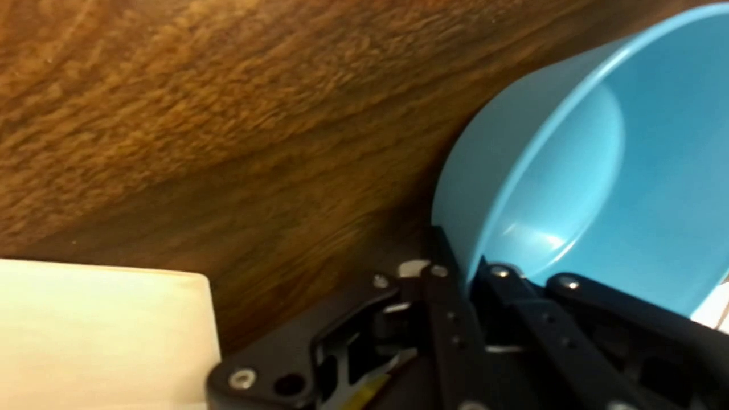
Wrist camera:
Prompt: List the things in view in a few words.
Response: Blue bowl, black gripper, cream-colored flat object, wooden surface

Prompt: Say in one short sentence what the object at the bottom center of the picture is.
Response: It is a black robotic gripper with metal screws.

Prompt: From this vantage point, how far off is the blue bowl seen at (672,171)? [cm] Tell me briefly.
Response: I'd say 21.0 centimeters.

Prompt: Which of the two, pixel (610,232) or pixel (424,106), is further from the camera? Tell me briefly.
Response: I think pixel (610,232).

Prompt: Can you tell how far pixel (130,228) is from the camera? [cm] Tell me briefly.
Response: Close to 14.6 centimeters.

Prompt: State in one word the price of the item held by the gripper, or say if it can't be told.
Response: Unknown

